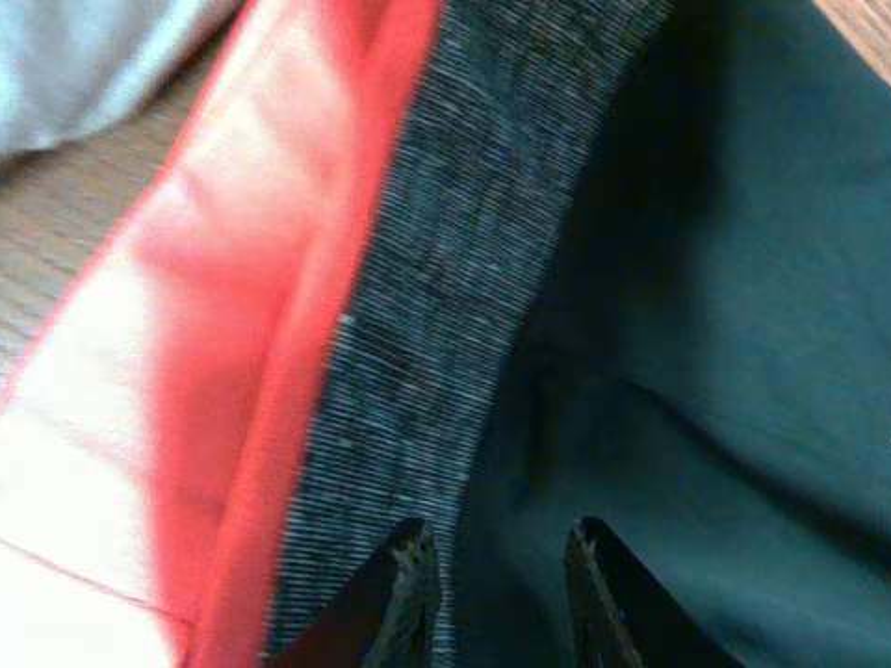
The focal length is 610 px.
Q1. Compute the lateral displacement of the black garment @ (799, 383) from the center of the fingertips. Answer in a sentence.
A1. To be in line with the black garment @ (799, 383), the fingertips should slide 3.5 inches right.

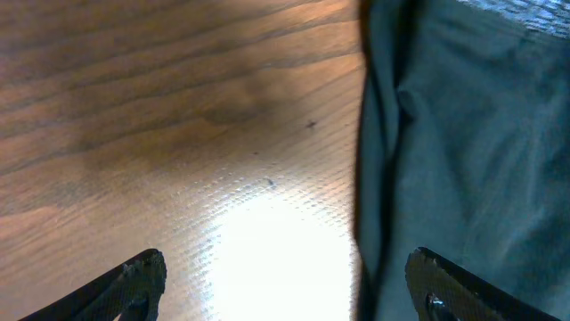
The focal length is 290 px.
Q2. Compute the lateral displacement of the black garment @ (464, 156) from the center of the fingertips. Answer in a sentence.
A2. To be in line with the black garment @ (464, 156), the fingertips should slide 4.4 inches right.

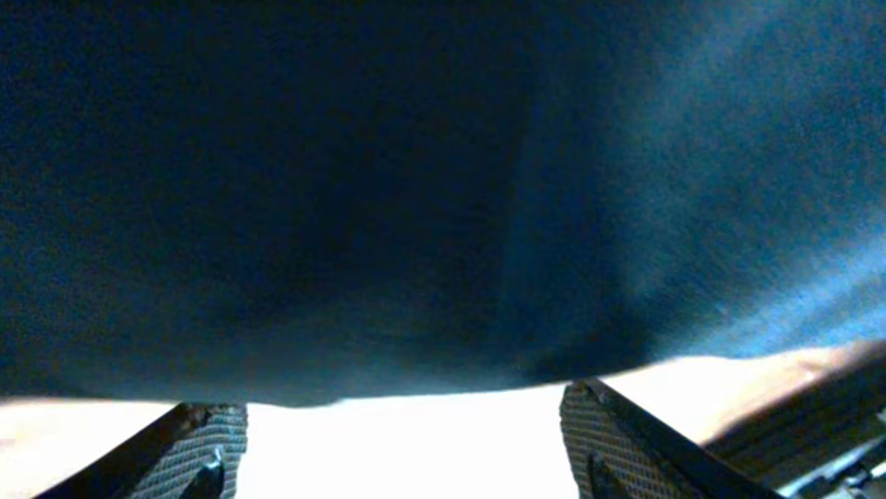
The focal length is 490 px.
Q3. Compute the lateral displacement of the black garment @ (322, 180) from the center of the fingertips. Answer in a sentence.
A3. To be in line with the black garment @ (322, 180), the fingertips should slide 0.5 inches left.

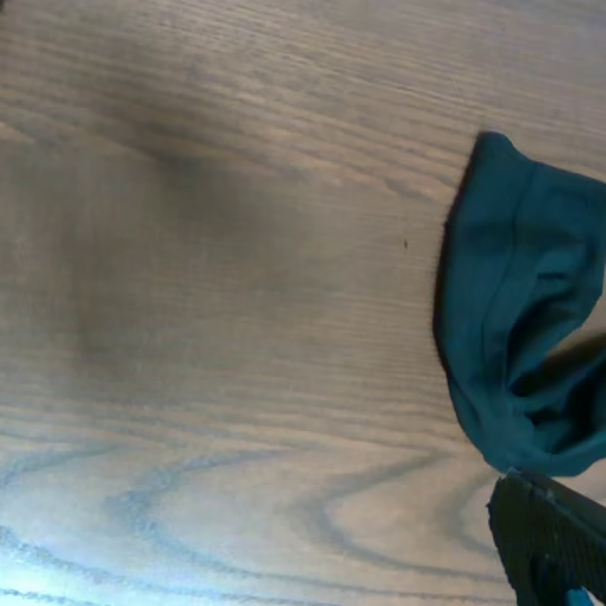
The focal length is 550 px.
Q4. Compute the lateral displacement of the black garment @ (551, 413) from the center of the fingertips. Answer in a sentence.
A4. To be in line with the black garment @ (551, 413), the fingertips should slide 8.7 inches right.

